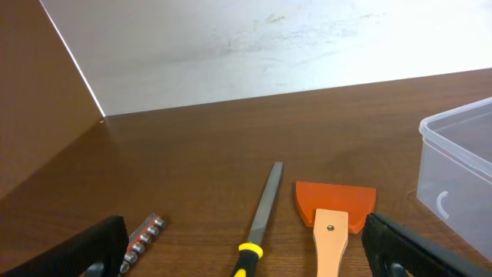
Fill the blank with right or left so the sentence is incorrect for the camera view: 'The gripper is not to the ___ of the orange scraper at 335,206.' left
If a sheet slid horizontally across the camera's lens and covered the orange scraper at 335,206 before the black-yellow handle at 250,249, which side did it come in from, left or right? right
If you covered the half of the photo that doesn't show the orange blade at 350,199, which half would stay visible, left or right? right
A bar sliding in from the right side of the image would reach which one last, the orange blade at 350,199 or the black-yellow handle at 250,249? the black-yellow handle
